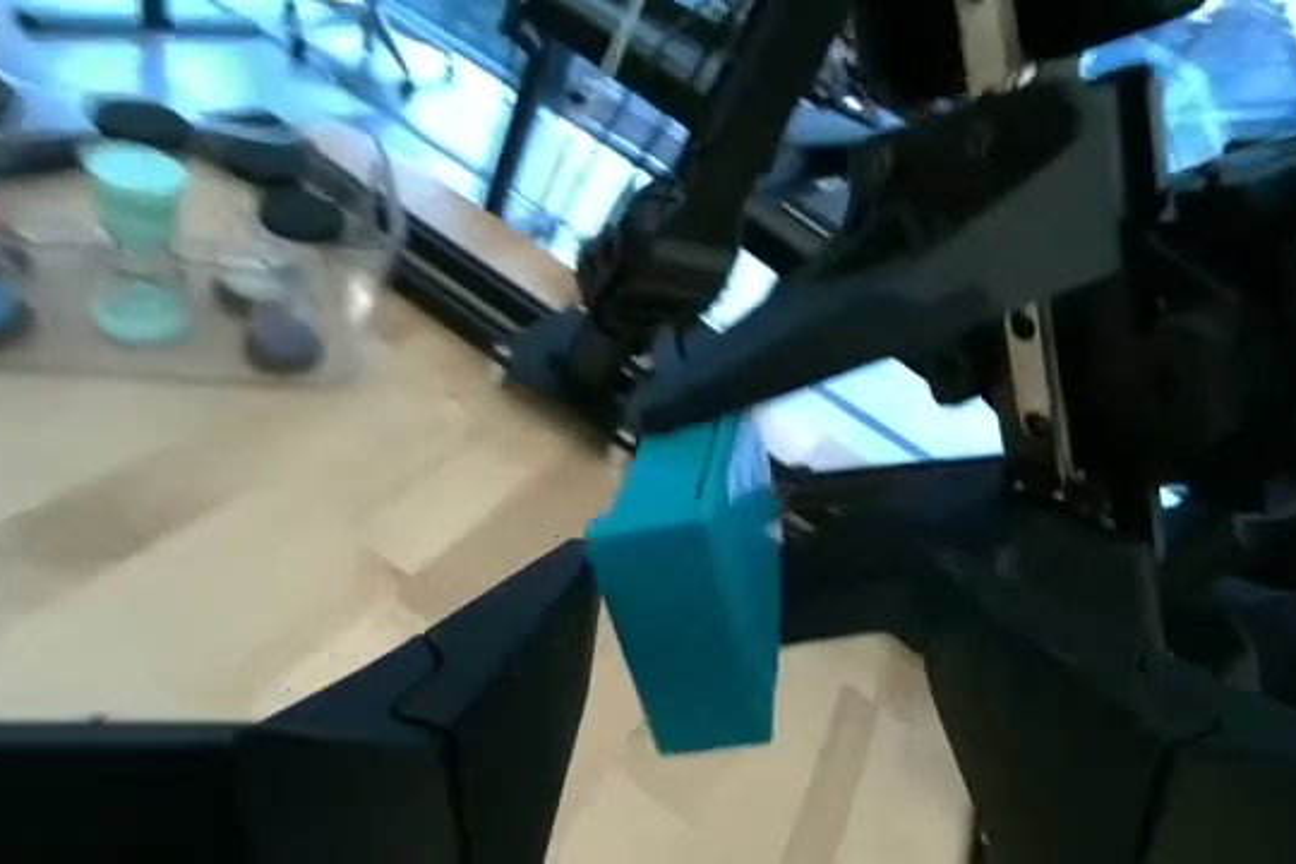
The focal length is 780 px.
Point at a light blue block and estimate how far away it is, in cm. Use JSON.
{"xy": [687, 536], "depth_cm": 9.2}
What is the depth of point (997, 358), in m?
0.166
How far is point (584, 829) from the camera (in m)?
0.347
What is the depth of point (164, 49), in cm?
236.0
